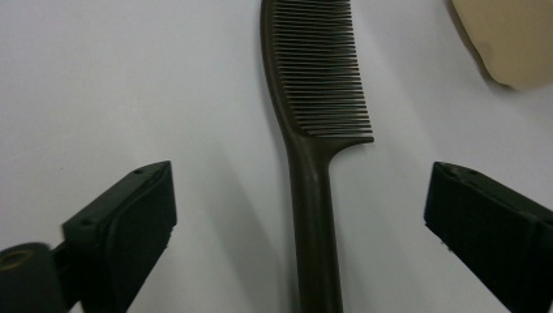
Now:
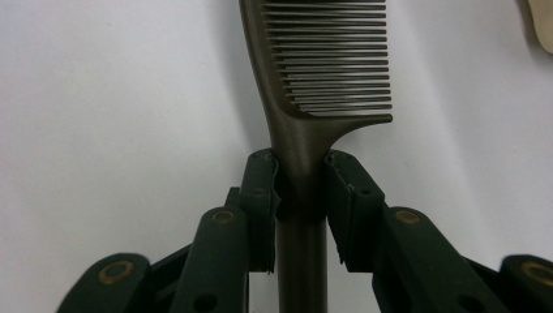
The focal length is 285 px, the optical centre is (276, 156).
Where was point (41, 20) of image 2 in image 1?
[119, 77]
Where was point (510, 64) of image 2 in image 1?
[474, 95]
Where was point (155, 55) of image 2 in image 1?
[200, 98]
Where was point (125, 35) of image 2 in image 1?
[178, 85]
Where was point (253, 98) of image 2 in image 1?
[275, 127]
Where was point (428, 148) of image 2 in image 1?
[421, 162]
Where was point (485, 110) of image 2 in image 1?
[462, 130]
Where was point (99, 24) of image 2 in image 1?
[160, 78]
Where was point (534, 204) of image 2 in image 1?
hidden
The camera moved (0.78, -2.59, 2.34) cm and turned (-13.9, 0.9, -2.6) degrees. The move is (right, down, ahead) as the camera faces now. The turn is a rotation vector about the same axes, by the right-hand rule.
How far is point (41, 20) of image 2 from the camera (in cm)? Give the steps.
Same point in image 1: (119, 77)
Lens distortion: small
Without the rotation = (119, 77) rotated by (13.9, -0.9, 2.6) degrees = (101, -14)
Shift in x = 101 - 41 = 60 px
Pixels from centre = 101 - 276 = -175 px
Depth = (focal length × move right - pixels from centre × move ahead) / shift = (285 × 0.78 - (-175) × 2.34) / 60 = (222.3 - (-409.5)) / 60 = 631.8 / 60 = 10.5 cm
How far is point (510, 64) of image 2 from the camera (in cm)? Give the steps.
Same point in image 1: (474, 95)
Lens distortion: small
Without the rotation = (474, 95) rotated by (13.9, -0.9, 2.6) degrees = (488, 28)
Shift in y = 28 - 64 = -36 px
Pixels from centre = 28 - 156 = -128 px
Depth = (focal length × move down - pixels from centre × move ahead) / shift = (285 × (-2.59) - (-128) × 2.34) / (-36) = (-738.15 - (-299.52)) / (-36) = -438.63 / (-36) = 12.2 cm
